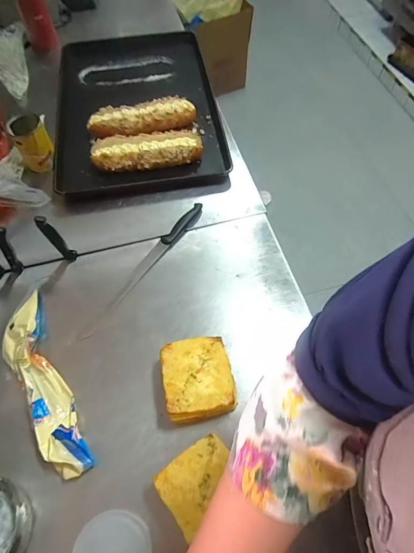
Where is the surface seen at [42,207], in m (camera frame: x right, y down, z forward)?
(-0.381, -0.159, 0.823)

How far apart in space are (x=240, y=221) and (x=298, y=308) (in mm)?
241

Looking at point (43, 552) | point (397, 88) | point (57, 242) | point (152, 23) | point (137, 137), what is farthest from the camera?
point (397, 88)

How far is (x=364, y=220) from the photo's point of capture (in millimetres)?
1880

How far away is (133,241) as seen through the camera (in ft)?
2.606

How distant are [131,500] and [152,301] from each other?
0.343 metres

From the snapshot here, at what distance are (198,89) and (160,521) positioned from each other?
103.3 cm

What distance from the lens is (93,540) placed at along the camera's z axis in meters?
0.523

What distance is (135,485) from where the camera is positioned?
1.815 ft

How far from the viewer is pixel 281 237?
1871 millimetres

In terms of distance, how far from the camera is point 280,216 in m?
1.910

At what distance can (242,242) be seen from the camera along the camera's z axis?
0.781 meters

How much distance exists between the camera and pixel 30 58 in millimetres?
1120

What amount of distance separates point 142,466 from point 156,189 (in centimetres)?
57.8

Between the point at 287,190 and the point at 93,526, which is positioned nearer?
the point at 93,526

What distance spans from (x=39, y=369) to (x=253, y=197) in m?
0.575

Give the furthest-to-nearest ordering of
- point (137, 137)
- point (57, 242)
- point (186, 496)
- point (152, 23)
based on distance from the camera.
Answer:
1. point (152, 23)
2. point (137, 137)
3. point (57, 242)
4. point (186, 496)

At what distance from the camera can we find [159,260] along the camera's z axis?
2.503 ft

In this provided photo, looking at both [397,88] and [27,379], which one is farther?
[397,88]

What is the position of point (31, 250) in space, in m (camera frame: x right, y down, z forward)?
(-0.421, -0.061, 0.857)

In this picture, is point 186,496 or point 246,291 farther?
point 246,291

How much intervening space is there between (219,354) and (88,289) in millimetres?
305

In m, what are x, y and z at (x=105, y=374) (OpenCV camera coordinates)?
(-0.180, 0.174, 0.632)
